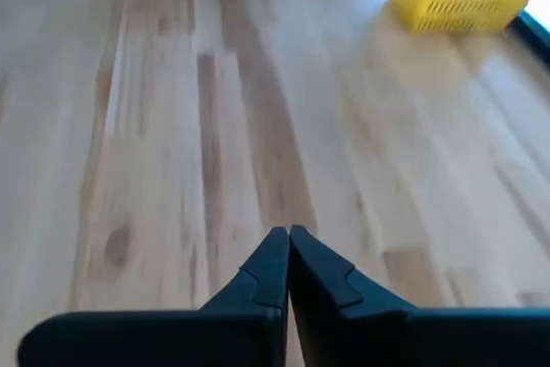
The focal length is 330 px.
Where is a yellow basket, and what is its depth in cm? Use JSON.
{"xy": [444, 15], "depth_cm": 39.5}
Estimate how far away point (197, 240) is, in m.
0.251
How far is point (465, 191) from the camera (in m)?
0.289
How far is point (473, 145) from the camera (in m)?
0.318
